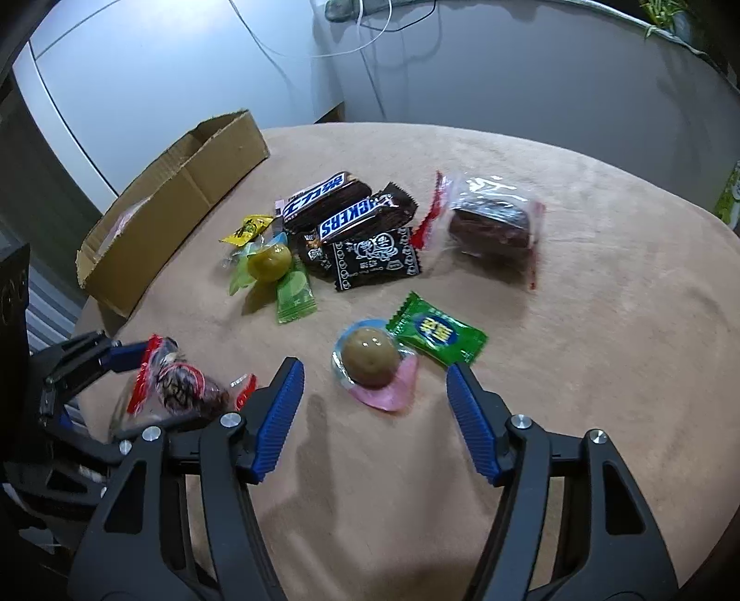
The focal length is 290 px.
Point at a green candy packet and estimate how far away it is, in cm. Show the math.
Location: (420, 324)
Opposite edges: (397, 311), (476, 356)
Span in the image = sqrt((476 - 397)^2 + (356 - 311)^2) = 91 px
Physical span: about 4.5 cm
Depth = focal length * physical span / span in the image = 290 * 4.5 / 91 = 14.3 cm
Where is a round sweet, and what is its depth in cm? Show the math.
Location: (371, 358)
Opposite edges: (358, 384), (382, 329)
Span in the image = sqrt((382 - 358)^2 + (384 - 329)^2) = 60 px
Physical span: about 2.8 cm
Depth = focal length * physical span / span in the image = 290 * 2.8 / 60 = 13.5 cm
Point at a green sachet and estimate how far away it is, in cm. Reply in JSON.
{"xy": [296, 301], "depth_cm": 16.4}
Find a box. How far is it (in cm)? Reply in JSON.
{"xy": [194, 174], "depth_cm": 21.6}
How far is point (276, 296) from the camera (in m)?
0.173
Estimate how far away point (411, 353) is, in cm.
13.5
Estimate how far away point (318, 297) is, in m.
0.166
